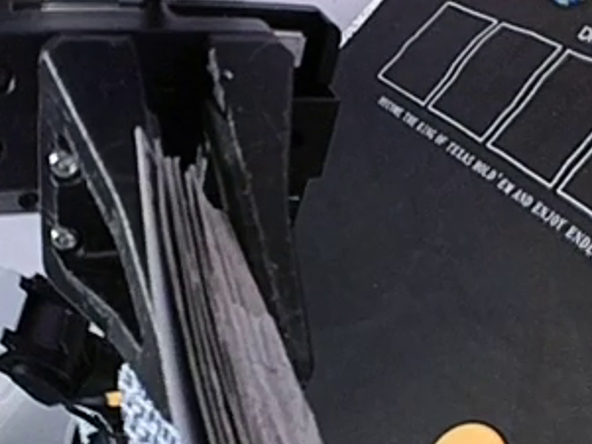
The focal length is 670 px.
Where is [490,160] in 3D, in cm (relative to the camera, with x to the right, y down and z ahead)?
(13.4, -4.2, 44.7)

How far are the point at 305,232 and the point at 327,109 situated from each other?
1.192ft

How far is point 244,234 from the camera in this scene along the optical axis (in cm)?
11.9

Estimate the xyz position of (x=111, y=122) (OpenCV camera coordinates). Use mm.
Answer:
(-35, -19, 121)

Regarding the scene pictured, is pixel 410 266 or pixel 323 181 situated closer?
pixel 410 266

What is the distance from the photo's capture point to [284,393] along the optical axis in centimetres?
9.3

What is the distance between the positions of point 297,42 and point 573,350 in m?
0.25

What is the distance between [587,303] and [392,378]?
0.13 metres

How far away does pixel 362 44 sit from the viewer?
0.63 meters

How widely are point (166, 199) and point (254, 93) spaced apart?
38mm

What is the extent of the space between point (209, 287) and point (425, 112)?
443 millimetres

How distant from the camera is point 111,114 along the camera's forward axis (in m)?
0.12

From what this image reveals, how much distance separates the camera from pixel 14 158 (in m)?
0.15

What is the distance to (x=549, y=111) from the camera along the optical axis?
43.2 centimetres

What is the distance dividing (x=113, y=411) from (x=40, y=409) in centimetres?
19.5

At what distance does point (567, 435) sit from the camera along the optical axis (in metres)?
0.31

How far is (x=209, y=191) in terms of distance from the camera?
0.13 metres

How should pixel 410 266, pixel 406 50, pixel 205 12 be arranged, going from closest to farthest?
pixel 205 12
pixel 410 266
pixel 406 50

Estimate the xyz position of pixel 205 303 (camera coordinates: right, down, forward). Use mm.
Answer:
(-13, 12, 97)

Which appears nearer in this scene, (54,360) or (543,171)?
(543,171)

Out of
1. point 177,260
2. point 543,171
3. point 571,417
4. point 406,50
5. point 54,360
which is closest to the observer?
point 177,260

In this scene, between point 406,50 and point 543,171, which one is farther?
point 406,50

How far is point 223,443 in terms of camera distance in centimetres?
7.9
